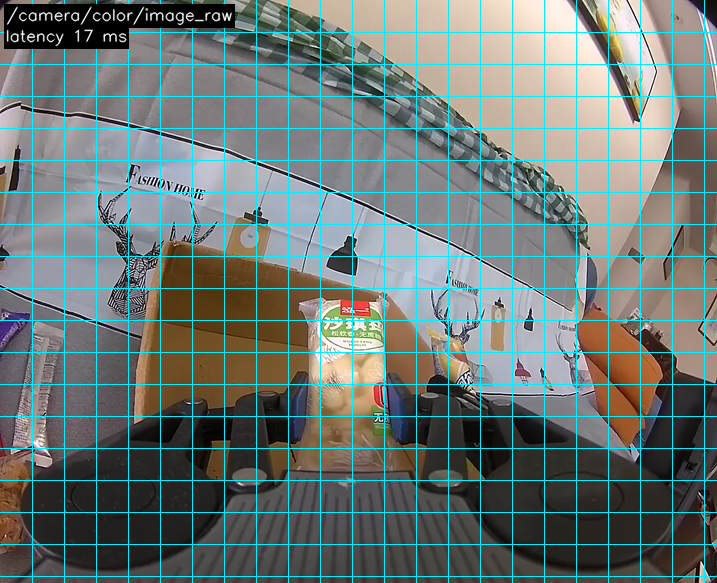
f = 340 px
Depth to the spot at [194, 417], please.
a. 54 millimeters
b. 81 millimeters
b
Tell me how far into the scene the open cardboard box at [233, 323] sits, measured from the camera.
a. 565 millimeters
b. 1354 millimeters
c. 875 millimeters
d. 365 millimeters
d
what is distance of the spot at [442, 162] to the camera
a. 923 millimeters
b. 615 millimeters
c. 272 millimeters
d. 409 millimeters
b
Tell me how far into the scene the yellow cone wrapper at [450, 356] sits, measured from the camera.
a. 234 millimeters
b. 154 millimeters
a
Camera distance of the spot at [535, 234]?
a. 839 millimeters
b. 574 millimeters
a
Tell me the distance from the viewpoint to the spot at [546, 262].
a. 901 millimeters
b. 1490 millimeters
a
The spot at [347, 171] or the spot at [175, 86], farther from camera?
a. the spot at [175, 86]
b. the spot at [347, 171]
b
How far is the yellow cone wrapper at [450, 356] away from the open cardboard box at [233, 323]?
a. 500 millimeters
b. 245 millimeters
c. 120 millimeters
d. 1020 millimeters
b
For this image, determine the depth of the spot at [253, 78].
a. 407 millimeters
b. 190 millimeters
a
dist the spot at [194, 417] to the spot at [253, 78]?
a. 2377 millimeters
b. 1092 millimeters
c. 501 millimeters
c
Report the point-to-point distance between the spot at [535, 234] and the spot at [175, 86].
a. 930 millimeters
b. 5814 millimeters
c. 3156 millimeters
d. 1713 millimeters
a
